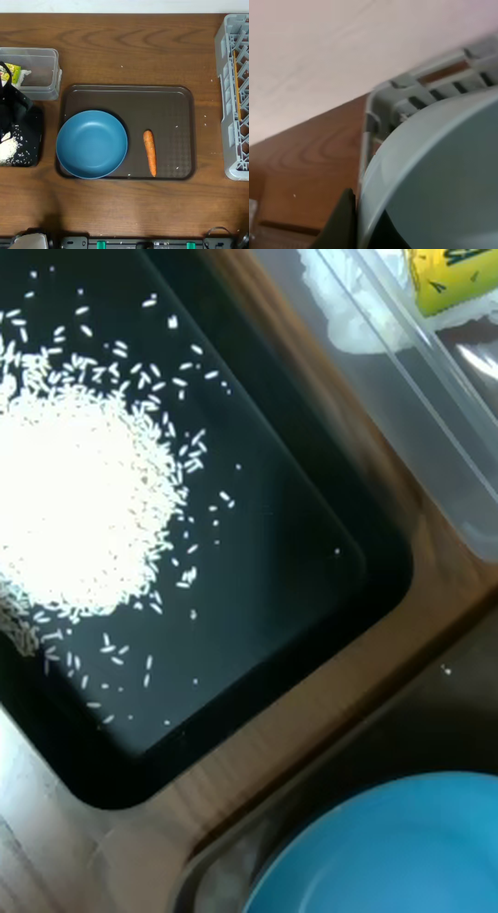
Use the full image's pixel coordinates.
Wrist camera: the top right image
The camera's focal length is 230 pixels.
Measure the straight-line distance from pixel <420, 68> to pixel <333, 84>. I need it in centimeters. -> Close to 23.1 centimetres.
Measure the straight-line distance from pixel <270, 128> to pixel <299, 93>. I need it in centimeters. -> Close to 27.1 centimetres.
Measure the straight-line distance from pixel <290, 168> to pixel <375, 124>. I need it in centimeters. -> Close to 38.0 centimetres.
please estimate depth for pixel <290, 168>
I need it in centimeters. -> 58.9 centimetres from the camera.
Can you tell if pixel <299, 93> is more than 28 centimetres away from the camera? -> yes
